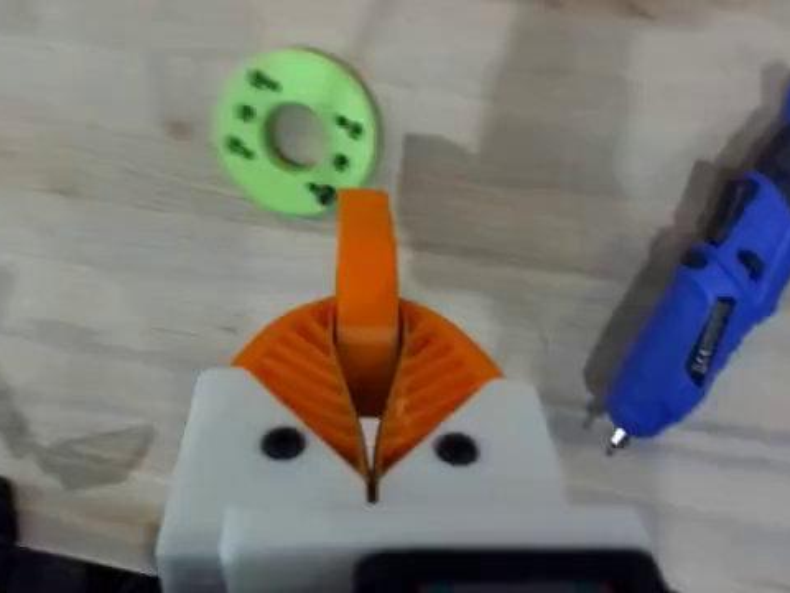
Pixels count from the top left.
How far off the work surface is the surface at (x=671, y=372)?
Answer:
Its height is 0.043 meters.
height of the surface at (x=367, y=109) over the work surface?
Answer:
It's 0.016 meters up.
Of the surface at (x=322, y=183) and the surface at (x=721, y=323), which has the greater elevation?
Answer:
It's the surface at (x=721, y=323).
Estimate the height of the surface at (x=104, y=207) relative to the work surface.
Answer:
Its height is 0.000 meters.
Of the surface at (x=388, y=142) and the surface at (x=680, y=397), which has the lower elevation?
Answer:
It's the surface at (x=388, y=142).
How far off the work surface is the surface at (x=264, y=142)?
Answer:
Its height is 0.016 meters.
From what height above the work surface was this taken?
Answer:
It's 0.350 meters up.
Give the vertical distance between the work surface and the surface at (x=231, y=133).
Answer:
It's 0.018 meters up.
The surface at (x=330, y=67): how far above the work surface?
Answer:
Its height is 0.018 meters.
